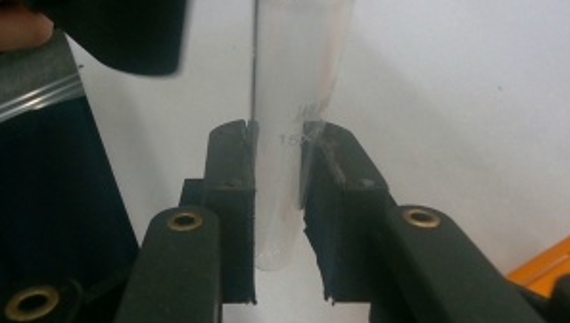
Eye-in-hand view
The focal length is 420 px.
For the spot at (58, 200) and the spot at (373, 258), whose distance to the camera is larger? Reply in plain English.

Farther: the spot at (58, 200)

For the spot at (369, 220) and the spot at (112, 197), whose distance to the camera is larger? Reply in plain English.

Farther: the spot at (112, 197)

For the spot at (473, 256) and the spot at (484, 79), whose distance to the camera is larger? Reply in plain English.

Farther: the spot at (484, 79)

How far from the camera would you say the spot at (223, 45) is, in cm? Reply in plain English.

The camera is 27.8 cm from the spot at (223, 45).

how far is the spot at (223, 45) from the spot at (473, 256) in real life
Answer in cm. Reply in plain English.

~24.2 cm

